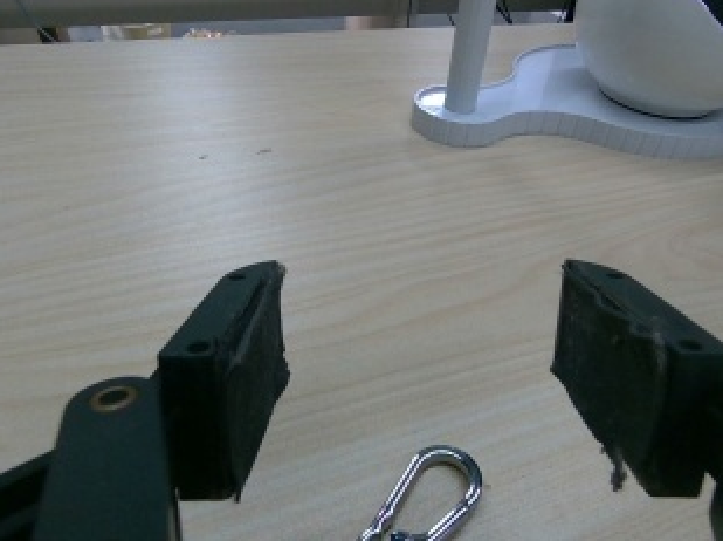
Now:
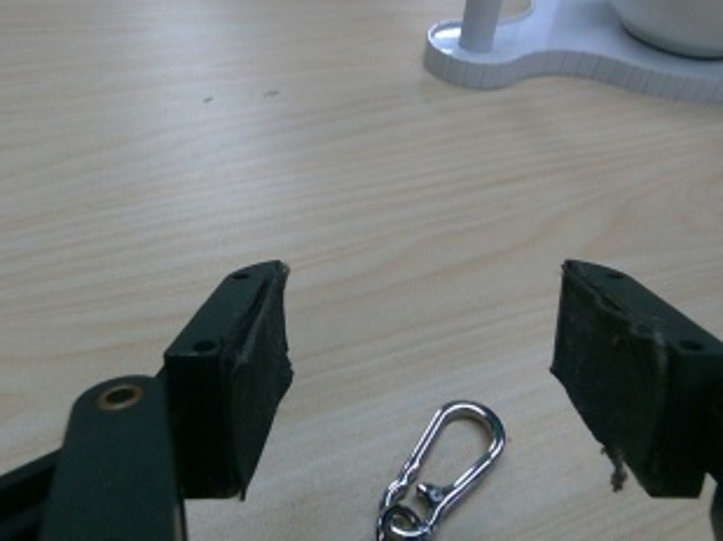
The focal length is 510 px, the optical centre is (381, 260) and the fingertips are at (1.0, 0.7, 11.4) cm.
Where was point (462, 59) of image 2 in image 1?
[447, 120]
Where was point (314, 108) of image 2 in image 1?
[305, 165]
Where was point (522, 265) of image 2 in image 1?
[504, 312]
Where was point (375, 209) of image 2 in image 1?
[360, 258]
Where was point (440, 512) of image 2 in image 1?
out of view
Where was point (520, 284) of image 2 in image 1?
[501, 330]
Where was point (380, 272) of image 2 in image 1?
[362, 319]
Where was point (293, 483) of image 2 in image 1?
[264, 530]
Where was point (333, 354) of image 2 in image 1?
[311, 399]
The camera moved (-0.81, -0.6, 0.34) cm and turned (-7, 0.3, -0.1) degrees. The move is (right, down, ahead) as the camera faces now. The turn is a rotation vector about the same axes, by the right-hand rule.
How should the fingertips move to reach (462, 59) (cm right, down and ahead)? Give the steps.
In image 1: (447, 120)
Lens distortion: small
Corrected for the turn = (447, 120) rotated by (7, -0.3, 0.1) degrees = (447, 51)
Parallax in x = 447 - 462 = -15 px
Pixels from centre = 447 - 381 = 66 px
Depth = (focal length × move right - pixels from centre × move ahead) / parallax = (510 × (-0.81) - 66 × 0.34) / (-15) = (-413.1 - 22.44) / (-15) = -435.54 / (-15) = 29.0 cm
Right of the camera = (x - centre x) × depth / focal length = (462 - 381) × 29.0 / 510 = 4.6 cm
Down from the camera = (y - centre y) × depth / focal length = (59 - 260) × 29.0 / 510 = -11.4 cm
From the fingertips = (right, down, depth) - fingertips = (4.6, -11.4, 29.0) - (1.0, 0.7, 11.4) = (3.6, -12.1, 17.6) cm
Between the fingers? no
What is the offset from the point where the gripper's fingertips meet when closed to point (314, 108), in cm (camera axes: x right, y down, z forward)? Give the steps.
In image 1: (305, 165)
Lens distortion: small
Corrected for the turn = (305, 165) rotated by (7, -0.3, 0.1) degrees = (300, 98)
Parallax in x = 300 - 314 = -14 px
Pixels from centre = 300 - 381 = -81 px
Depth = (focal length × move right - pixels from centre × move ahead) / parallax = (510 × (-0.81) - (-81) × 0.34) / (-14) = (-413.1 - (-27.54)) / (-14) = -385.56 / (-14) = 27.5 cm
Right of the camera = (x - centre x) × depth / focal length = (314 - 381) × 27.5 / 510 = -3.6 cm
Down from the camera = (y - centre y) × depth / focal length = (108 - 260) × 27.5 / 510 = -8.2 cm
From the fingertips = (right, down, depth) - fingertips = (-3.6, -8.2, 27.5) - (1.0, 0.7, 11.4) = (-4.6, -8.9, 16.1) cm
Between the fingers? no
